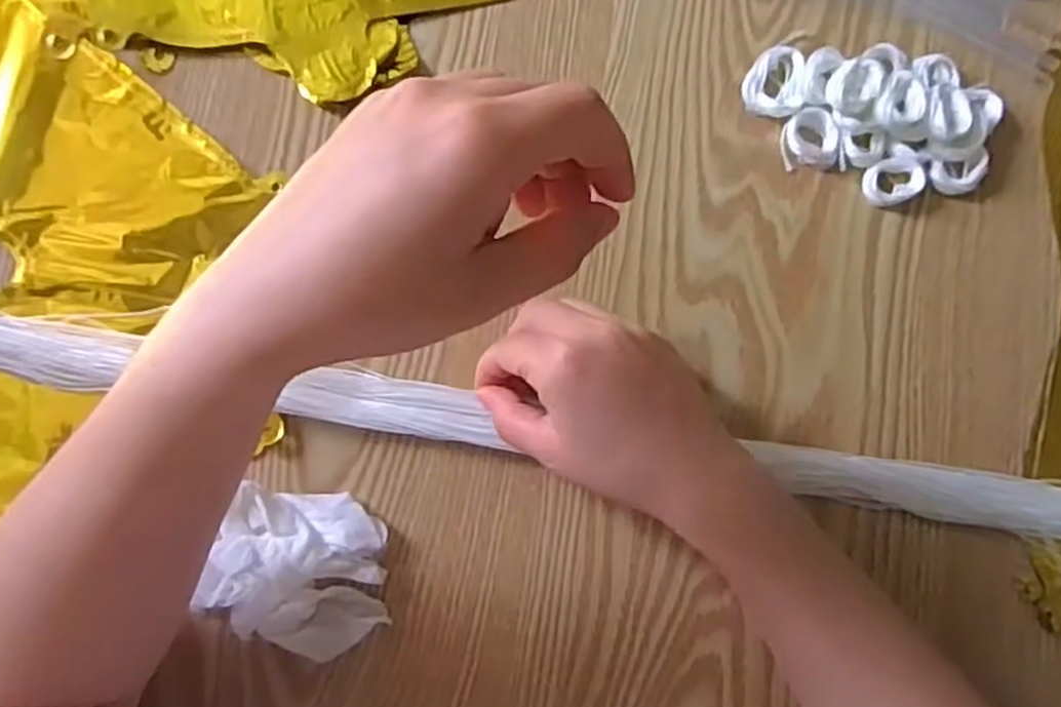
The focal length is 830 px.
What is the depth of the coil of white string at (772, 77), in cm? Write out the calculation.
Endpoints: (781, 44), (781, 119)
Real size ≈ 3.8 cm
Apparent size = 119 - 44 = 75 px
Distance = focal length · real size / apparent size = 830 · 3.8 / 75 = 42.1 cm
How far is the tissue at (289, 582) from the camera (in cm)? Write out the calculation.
Endpoints: (190, 608), (386, 608)
Real size ≈ 8.7 cm
Apparent size = 386 - 190 = 196 px
Distance = focal length · real size / apparent size = 830 · 8.7 / 196 = 36.8 cm
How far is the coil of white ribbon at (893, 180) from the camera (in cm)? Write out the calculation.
Endpoints: (867, 201), (920, 158)
Real size ≈ 3.4 cm
Apparent size = √((920 - 867)² + (201 - 158)²) = 68 px
Distance = focal length · real size / apparent size = 830 · 3.4 / 68 = 41.5 cm
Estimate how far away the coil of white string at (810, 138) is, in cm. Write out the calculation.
Endpoints: (811, 106), (811, 168)
Real size ≈ 3.1 cm
Apparent size = 168 - 106 = 62 px
Distance = focal length · real size / apparent size = 830 · 3.1 / 62 = 41.5 cm
